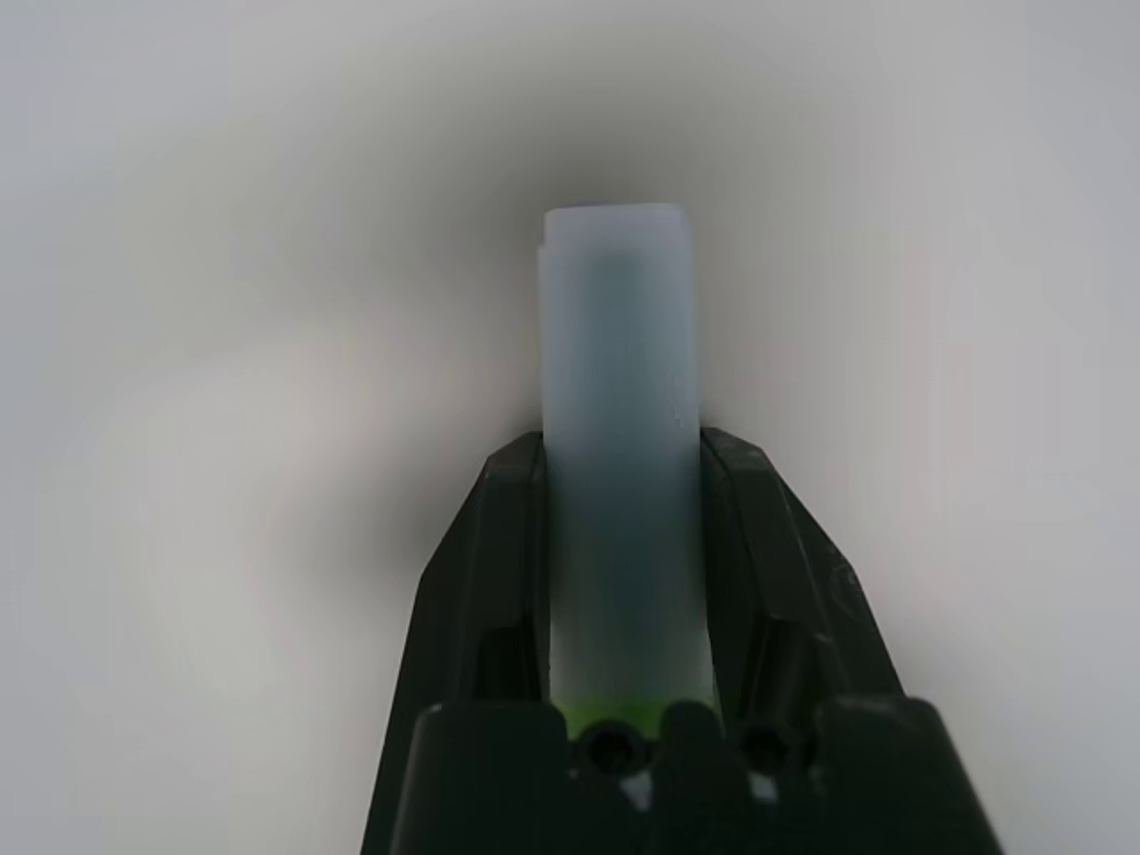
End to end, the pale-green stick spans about 3 inches.
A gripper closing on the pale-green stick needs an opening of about 1 inch.
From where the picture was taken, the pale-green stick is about 4 inches away.
